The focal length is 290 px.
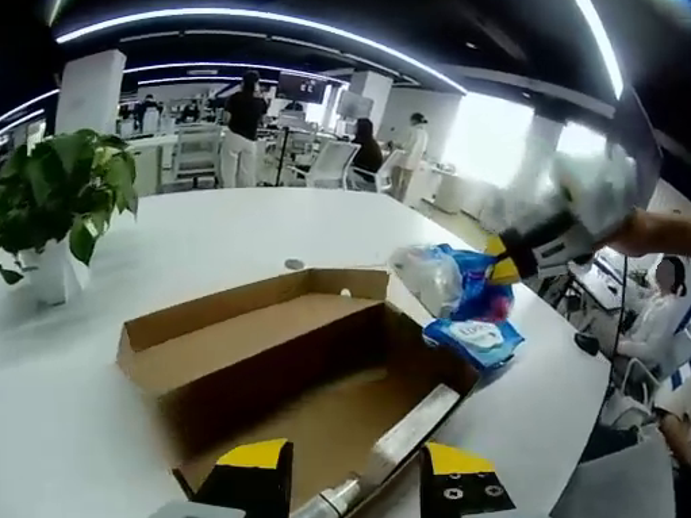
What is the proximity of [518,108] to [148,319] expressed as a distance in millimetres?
5161

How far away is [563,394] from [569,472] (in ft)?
0.582

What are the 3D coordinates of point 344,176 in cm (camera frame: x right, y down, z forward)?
(-1.6, -75.4, 252.1)

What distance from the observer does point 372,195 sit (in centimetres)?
122.4

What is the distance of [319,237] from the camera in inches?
27.59

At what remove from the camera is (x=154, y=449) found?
0.188 m

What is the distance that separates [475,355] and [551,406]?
18.9cm

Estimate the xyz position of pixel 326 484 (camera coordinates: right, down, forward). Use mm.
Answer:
(-20, 204, 200)

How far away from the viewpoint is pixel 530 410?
32.8 cm

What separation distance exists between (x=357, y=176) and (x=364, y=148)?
31.5 centimetres

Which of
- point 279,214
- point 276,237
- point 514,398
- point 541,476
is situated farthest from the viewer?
point 279,214

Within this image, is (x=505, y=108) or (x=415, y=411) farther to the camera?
(x=505, y=108)

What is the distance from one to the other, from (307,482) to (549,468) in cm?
32.8

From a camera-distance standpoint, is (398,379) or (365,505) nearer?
(365,505)

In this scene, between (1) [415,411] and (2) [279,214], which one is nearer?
(1) [415,411]

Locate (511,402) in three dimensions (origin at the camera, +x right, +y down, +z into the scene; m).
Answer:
(0.256, 0.208, 0.340)

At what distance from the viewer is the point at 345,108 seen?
127.95 inches

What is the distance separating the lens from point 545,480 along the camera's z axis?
215mm

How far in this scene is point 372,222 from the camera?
0.889m

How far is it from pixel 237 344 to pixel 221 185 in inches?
115.39

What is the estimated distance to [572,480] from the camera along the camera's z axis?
8.38 inches

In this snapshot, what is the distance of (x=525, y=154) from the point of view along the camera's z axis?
361.6cm

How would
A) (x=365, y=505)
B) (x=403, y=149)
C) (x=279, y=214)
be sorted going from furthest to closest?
(x=403, y=149)
(x=279, y=214)
(x=365, y=505)
